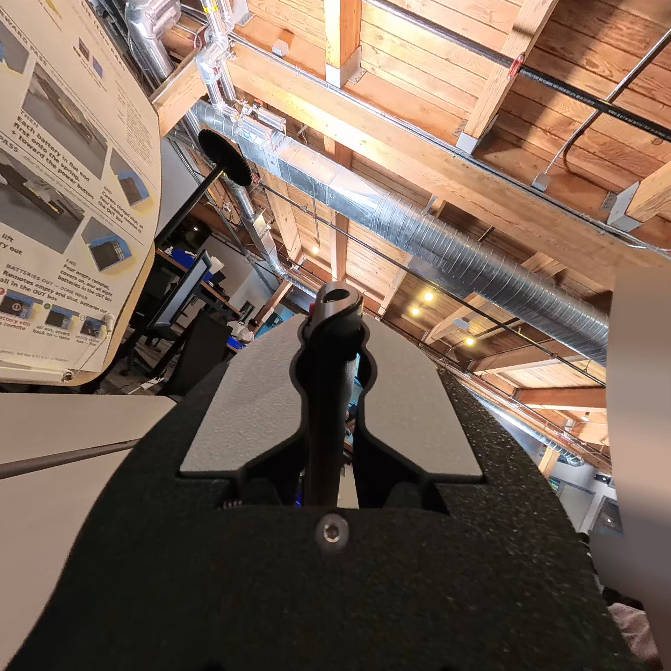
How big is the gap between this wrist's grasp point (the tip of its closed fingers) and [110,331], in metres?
0.384

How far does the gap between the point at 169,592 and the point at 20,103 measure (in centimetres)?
40.2

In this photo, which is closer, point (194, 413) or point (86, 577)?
point (86, 577)

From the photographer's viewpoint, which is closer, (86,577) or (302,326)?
(86,577)

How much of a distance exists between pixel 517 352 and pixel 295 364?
18.892ft

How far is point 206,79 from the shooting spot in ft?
7.817

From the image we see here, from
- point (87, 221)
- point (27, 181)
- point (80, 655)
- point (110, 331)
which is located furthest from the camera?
point (110, 331)

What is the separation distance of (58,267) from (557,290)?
3.119m

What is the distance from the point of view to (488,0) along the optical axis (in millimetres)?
1703

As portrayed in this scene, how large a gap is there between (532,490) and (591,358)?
11.312 ft

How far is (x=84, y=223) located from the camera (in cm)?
31.6

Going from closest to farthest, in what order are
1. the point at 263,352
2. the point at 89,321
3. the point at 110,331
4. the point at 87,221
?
the point at 263,352
the point at 87,221
the point at 89,321
the point at 110,331

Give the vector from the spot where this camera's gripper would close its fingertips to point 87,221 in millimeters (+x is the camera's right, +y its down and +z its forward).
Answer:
(-280, -122, 175)

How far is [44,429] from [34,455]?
70 mm

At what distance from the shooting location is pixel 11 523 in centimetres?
28.9

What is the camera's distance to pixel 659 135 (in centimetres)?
144.8

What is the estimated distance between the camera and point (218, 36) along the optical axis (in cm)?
224.5

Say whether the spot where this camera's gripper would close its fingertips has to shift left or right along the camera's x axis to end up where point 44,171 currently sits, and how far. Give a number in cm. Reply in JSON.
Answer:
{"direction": "left", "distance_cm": 27.9}

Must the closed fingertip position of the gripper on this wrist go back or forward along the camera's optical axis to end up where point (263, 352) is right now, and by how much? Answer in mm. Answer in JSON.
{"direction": "back", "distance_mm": 45}

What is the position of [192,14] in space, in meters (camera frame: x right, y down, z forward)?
(-1.304, -2.928, 2.565)

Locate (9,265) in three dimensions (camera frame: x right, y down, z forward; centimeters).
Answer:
(-30.0, -6.4, 25.9)

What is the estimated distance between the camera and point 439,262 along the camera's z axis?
2692 mm

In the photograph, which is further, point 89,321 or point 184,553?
point 89,321

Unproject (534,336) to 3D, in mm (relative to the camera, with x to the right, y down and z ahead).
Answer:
(3004, 18, 4249)

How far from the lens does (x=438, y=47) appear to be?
2.034 metres

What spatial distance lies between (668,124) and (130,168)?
113.00 inches

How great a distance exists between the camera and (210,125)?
9.991 ft
